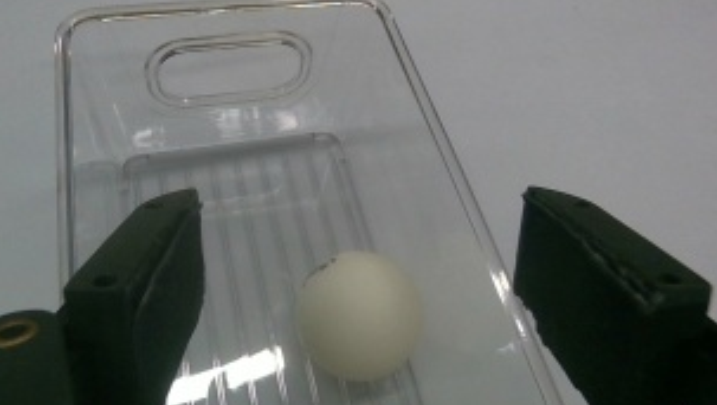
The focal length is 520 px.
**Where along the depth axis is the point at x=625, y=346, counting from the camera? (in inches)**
~2.9 inches

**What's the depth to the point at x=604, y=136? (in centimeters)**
~25.7 centimeters

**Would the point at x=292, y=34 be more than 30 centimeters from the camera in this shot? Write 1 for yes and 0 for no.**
0

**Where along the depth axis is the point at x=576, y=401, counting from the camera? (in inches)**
~7.6 inches

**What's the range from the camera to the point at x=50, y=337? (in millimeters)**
~62 millimeters

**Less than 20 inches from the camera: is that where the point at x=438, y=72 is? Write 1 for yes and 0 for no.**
1

